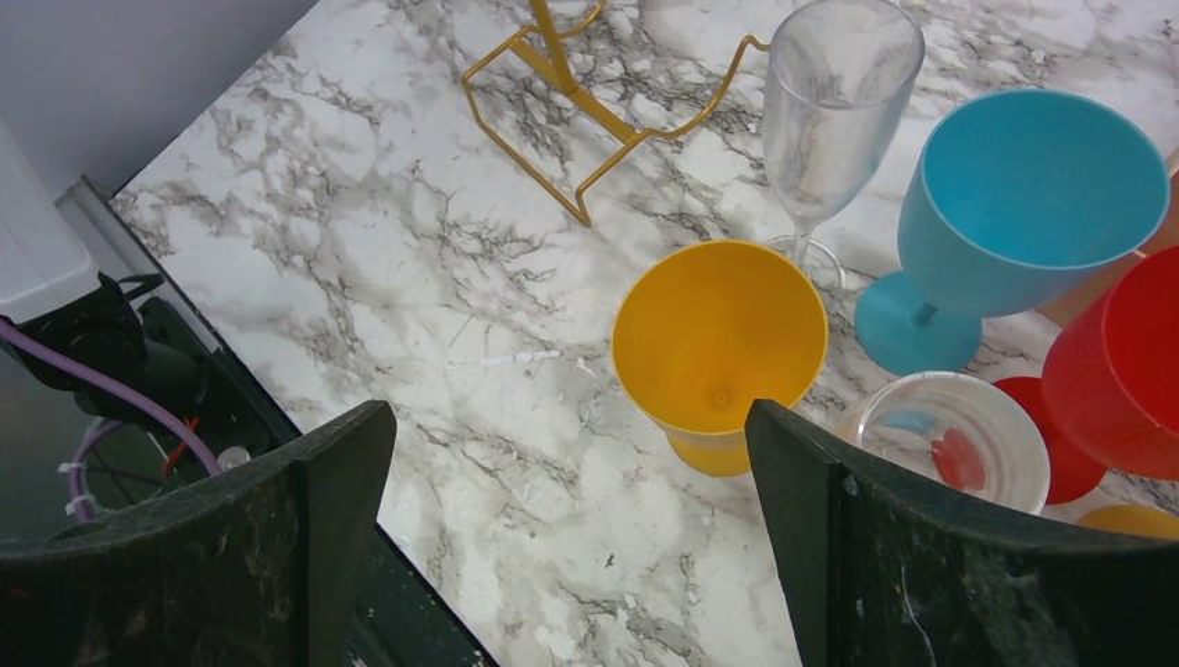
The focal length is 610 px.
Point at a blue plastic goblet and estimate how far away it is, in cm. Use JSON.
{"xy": [1037, 198], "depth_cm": 27.6}
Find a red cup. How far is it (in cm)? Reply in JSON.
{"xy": [1111, 399], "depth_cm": 21.2}
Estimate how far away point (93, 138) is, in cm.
58.7
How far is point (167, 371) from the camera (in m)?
0.439
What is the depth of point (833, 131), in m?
0.225
